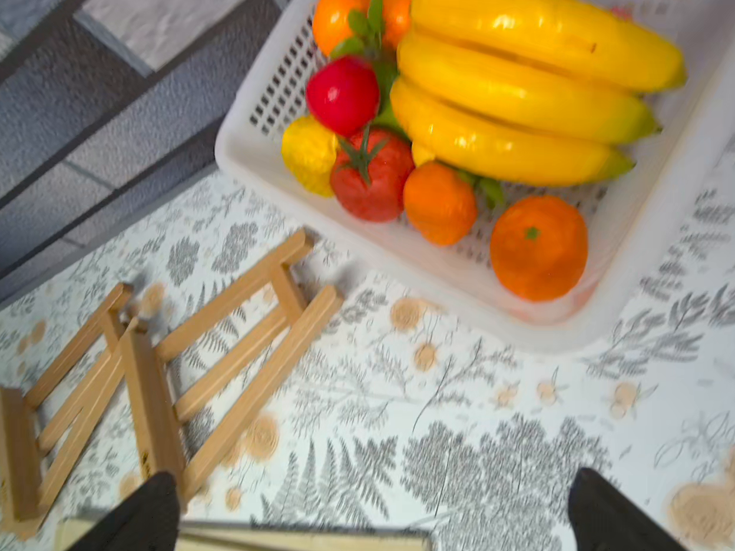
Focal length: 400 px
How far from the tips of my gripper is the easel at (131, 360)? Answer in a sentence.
It's 0.416 m.
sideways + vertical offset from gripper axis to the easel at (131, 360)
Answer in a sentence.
The gripper should go 0.258 m left and 0.183 m down.
